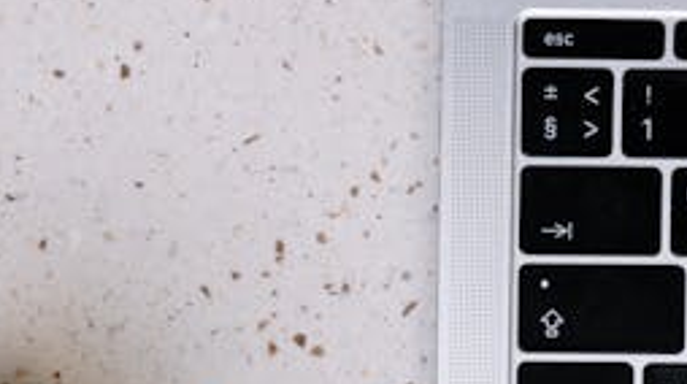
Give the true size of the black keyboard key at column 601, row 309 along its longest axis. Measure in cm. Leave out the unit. 3.0
